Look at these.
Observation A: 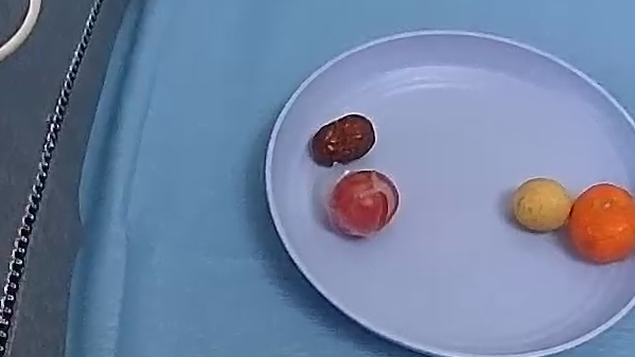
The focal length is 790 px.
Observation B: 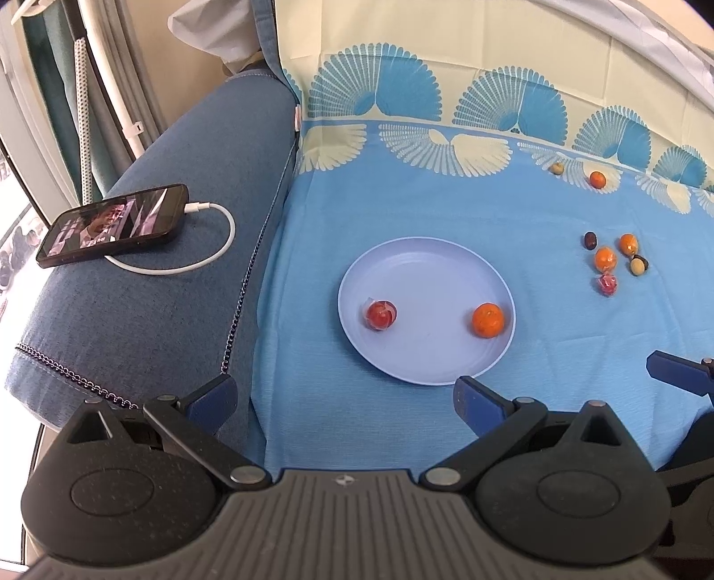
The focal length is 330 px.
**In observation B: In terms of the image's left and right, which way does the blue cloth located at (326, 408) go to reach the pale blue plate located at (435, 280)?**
right

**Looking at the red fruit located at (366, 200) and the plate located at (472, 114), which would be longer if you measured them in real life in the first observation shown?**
the plate

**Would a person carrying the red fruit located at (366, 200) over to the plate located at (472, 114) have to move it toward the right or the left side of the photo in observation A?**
right

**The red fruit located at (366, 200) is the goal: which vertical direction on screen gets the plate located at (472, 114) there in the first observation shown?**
down

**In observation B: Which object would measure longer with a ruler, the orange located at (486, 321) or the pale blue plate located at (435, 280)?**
the pale blue plate

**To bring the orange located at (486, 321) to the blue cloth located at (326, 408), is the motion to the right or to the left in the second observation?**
left

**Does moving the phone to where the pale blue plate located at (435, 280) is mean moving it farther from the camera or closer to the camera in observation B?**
farther

